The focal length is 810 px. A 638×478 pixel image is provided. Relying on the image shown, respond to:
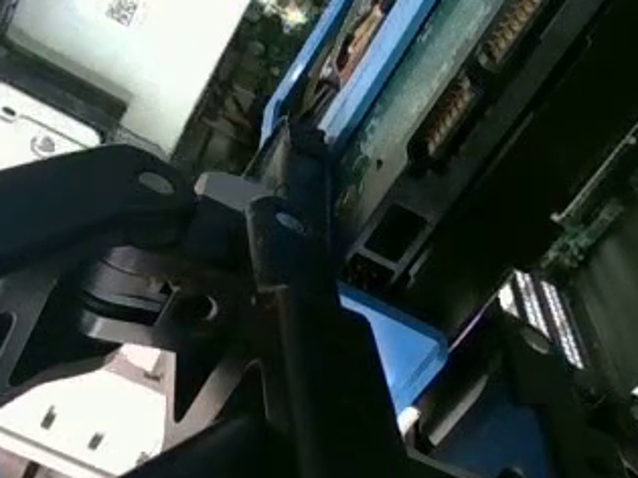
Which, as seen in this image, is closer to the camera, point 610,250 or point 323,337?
point 323,337

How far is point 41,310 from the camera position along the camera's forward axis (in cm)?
9.7

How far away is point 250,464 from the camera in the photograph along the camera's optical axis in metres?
0.08

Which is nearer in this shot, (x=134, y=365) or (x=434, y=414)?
(x=434, y=414)

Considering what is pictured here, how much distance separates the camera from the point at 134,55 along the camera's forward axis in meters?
0.31

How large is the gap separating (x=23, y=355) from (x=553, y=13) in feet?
0.28

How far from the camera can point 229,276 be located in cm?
11.3

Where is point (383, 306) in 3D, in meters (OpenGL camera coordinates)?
(0.010, -0.011, -0.127)

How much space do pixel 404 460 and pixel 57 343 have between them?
1.87 inches

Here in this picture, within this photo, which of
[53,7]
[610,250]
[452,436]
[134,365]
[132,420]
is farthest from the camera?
[132,420]

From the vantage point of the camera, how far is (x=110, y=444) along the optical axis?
2.076ft

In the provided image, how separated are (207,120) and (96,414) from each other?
1.087ft

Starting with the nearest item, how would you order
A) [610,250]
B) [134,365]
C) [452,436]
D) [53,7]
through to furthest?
[452,436], [53,7], [610,250], [134,365]

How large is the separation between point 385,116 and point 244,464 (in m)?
0.08

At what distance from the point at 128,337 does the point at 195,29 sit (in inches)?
8.54

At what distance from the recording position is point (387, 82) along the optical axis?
150 millimetres

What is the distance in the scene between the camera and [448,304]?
0.13m

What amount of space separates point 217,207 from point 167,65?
0.21 m

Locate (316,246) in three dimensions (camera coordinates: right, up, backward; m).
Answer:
(0.000, -0.001, -0.113)

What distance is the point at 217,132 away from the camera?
0.38 metres

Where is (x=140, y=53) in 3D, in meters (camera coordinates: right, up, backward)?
(-0.068, 0.071, -0.309)

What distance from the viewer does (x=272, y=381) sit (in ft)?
0.28

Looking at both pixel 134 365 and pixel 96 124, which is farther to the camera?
pixel 134 365
